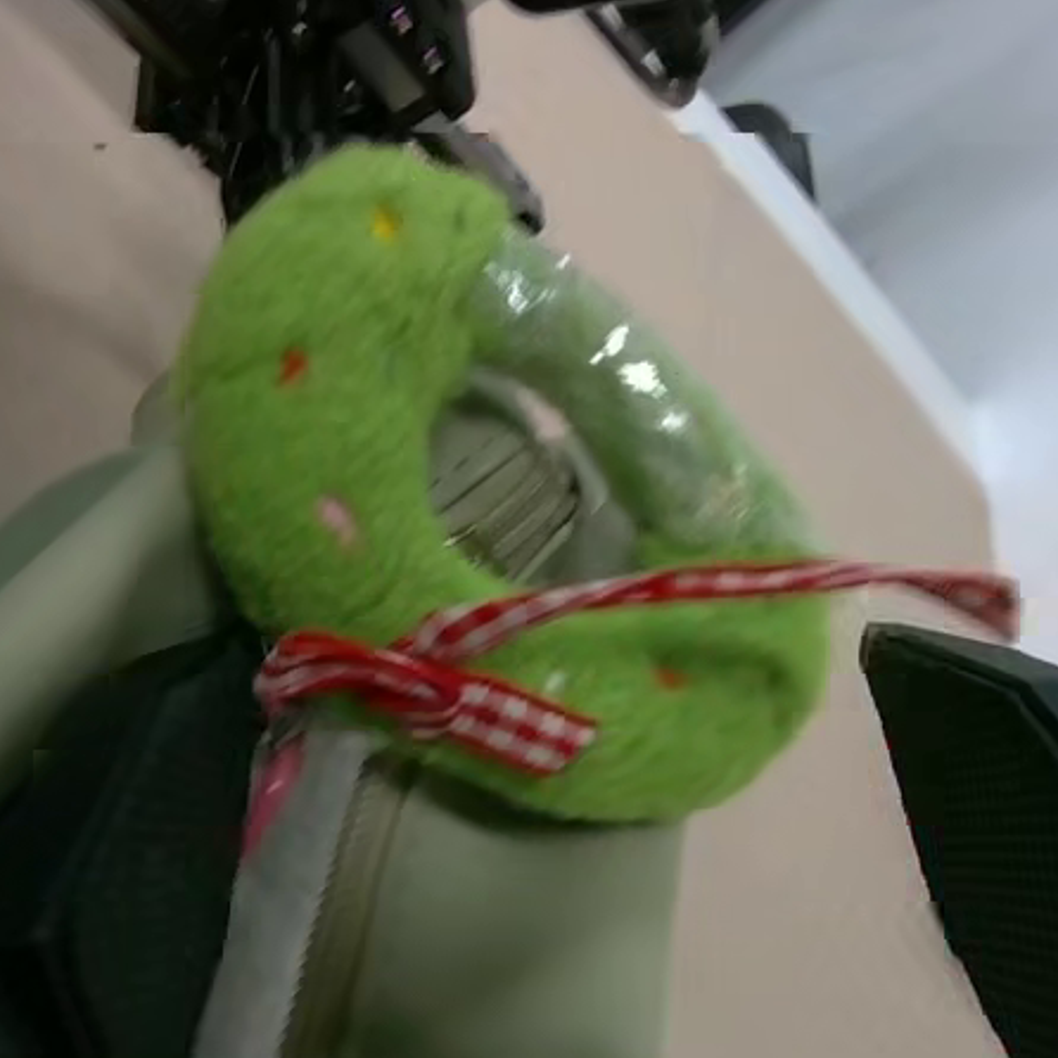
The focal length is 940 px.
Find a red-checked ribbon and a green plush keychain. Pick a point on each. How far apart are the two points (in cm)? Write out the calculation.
Red-checked ribbon: at (411, 679), depth ≈ 9.3 cm
Green plush keychain: at (380, 276), depth ≈ 9.7 cm
Gap in the image plane ≈ 4.1 cm
Depth gap = 9.7 - 9.3 = 0.4 cm
Distance = sqrt(gap in the image plane^2 + depth gap^2) = sqrt(4.1^2 + 0.4^2) = 4.1 cm
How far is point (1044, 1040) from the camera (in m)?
0.07
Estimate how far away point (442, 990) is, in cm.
10.1
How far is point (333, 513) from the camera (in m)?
0.09
